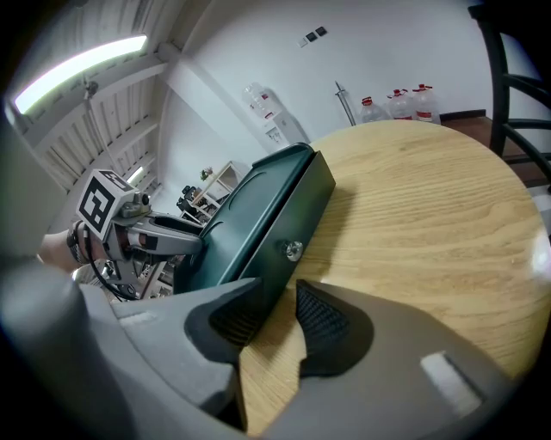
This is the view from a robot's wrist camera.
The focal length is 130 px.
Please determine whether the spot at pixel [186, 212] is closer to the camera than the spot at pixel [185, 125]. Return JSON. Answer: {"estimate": false}
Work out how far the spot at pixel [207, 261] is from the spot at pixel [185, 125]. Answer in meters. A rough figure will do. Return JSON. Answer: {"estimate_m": 3.0}
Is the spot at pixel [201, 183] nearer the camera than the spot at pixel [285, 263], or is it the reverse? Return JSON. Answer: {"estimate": "spot at pixel [285, 263]"}
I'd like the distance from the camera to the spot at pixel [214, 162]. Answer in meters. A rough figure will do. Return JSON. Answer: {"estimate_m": 2.5}
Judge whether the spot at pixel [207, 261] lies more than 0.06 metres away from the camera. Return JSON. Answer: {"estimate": true}
